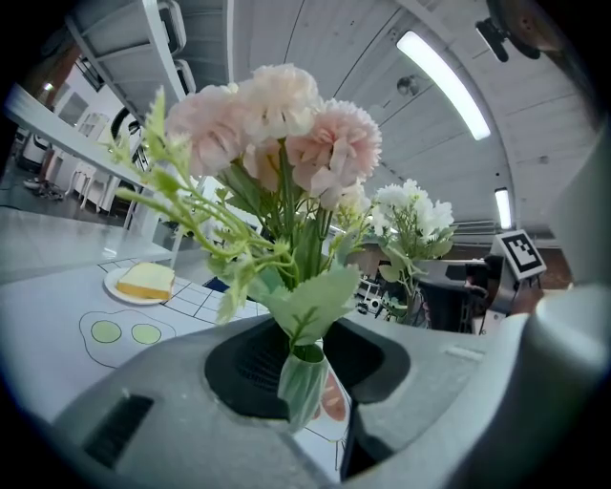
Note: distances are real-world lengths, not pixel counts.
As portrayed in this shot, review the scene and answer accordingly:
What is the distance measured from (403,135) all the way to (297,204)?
95.90 inches

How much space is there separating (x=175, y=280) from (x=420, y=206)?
612 millimetres

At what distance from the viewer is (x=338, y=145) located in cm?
7.9

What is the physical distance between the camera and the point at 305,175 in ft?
0.306

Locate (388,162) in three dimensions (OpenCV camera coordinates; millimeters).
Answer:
(1460, -1374, 2148)

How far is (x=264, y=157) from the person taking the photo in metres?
0.084

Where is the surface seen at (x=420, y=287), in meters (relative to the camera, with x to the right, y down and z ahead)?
(0.165, 0.066, 0.168)

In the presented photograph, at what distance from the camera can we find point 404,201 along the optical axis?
226 mm

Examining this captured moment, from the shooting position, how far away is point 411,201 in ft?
0.720

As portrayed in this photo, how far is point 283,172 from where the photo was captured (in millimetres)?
93

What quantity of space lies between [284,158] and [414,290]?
0.235 meters

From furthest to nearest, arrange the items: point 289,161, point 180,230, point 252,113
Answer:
point 180,230 → point 289,161 → point 252,113

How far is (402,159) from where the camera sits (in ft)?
6.366

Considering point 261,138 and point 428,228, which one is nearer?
point 261,138

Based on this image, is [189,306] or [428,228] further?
[189,306]

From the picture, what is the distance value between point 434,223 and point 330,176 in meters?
0.236

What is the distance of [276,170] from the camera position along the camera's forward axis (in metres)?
0.093

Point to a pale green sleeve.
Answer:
(303, 383)
